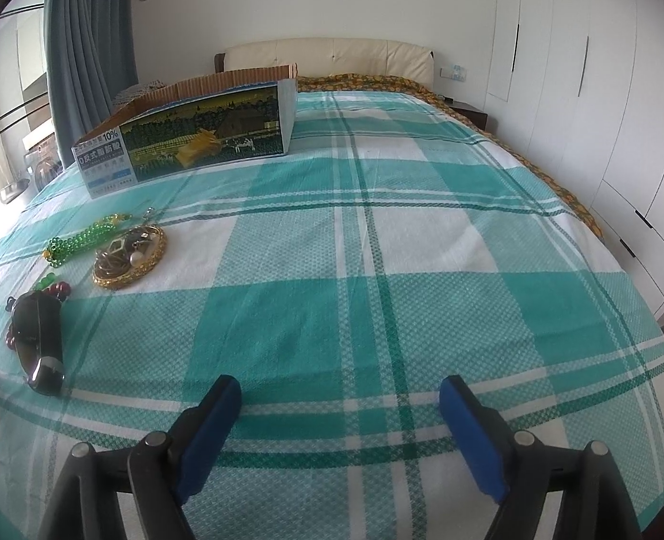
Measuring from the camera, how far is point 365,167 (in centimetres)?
27.2

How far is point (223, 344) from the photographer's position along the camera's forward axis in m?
0.130

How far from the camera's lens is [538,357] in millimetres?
118

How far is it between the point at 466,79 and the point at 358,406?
298.7 centimetres

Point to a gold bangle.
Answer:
(128, 257)

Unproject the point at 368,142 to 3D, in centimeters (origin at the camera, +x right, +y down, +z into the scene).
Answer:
(4.3, -15.4, 32.7)

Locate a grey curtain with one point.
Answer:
(81, 53)

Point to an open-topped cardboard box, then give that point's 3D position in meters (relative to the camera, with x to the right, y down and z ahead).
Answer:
[192, 129], at (-0.148, -0.153, 0.261)

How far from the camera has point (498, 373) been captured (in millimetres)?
114

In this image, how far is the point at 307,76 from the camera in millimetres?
1888

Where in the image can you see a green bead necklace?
[81, 238]

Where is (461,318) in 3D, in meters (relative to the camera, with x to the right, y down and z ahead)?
(0.066, 0.024, 0.138)

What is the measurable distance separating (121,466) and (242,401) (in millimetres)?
63

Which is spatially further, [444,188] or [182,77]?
[182,77]

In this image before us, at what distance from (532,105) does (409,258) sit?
2.448m

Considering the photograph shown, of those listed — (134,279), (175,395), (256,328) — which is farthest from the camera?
(134,279)

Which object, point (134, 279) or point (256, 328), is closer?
point (256, 328)

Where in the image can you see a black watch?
(38,339)

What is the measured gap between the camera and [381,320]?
5.49 inches

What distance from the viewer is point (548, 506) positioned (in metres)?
0.064

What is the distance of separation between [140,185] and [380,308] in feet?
1.036

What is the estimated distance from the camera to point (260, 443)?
0.316ft
